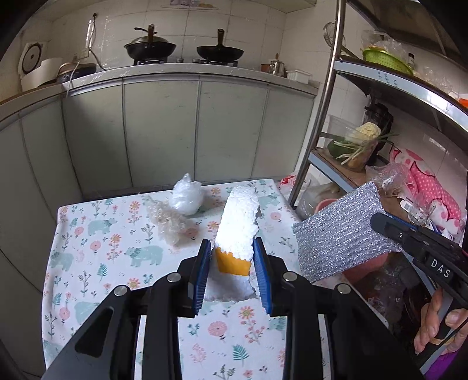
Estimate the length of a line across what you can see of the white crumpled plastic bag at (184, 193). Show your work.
Physical size ≈ 6.1 cm
Endpoints: (174, 185), (200, 206)
Apparent size = √((200 - 174)² + (206 - 185)²) = 33 px
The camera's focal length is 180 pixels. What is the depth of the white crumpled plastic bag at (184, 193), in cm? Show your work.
Depth = focal length × physical size / apparent size = 180 × 6.1 / 33 = 33.3 cm
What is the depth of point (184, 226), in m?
0.273
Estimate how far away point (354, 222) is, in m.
0.167
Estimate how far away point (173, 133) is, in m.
0.893
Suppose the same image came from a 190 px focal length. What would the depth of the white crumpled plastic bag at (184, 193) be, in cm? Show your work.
Depth = focal length × physical size / apparent size = 190 × 6.1 / 33 = 35.1 cm
